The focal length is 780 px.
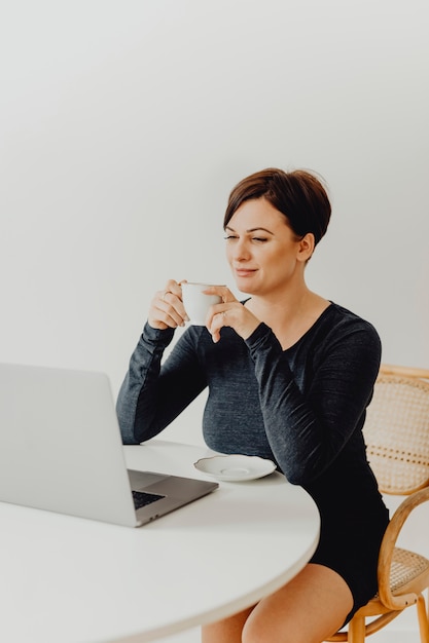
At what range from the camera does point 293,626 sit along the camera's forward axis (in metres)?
1.33

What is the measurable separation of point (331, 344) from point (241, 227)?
347 millimetres

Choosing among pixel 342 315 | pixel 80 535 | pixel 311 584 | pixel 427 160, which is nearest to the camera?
pixel 80 535

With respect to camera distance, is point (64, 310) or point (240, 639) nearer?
point (240, 639)

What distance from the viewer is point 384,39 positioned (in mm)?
2271

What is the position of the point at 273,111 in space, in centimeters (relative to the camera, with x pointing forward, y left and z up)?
(236, -18, 64)

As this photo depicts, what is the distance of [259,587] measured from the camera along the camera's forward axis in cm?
99

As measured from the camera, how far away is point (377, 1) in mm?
2260

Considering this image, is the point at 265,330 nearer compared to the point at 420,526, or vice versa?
the point at 265,330

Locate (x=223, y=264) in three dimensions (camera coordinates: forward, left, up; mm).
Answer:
(2432, -29, 178)

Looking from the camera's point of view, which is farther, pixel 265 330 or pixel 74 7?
pixel 74 7

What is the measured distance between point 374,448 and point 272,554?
3.39 ft

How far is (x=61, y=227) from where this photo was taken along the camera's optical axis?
254cm

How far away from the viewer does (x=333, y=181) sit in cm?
235

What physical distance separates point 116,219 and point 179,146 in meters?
0.31

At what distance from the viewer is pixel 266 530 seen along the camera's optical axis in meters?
1.19

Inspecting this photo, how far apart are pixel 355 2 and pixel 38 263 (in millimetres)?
1264

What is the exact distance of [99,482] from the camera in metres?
1.16

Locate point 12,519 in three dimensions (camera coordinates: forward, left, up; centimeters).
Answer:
(122, 32, -31)

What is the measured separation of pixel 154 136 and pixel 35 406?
1.48 m

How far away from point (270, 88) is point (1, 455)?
154 cm

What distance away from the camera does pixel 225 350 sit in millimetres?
1805

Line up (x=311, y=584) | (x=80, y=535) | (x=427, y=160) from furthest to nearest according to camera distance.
(x=427, y=160) → (x=311, y=584) → (x=80, y=535)
